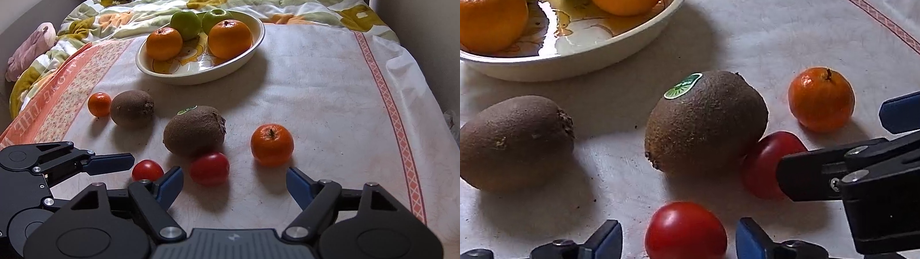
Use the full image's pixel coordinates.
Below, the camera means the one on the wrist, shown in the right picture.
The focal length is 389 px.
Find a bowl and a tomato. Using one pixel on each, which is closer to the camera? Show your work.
Bowl: at (634, 43), depth ≈ 23.4 cm
Tomato: at (686, 244), depth ≈ 14.1 cm
Compare the depths: 14.1 < 23.4
Closer: tomato
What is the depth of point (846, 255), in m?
0.167
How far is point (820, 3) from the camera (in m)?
0.327
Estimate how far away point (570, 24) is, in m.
0.285
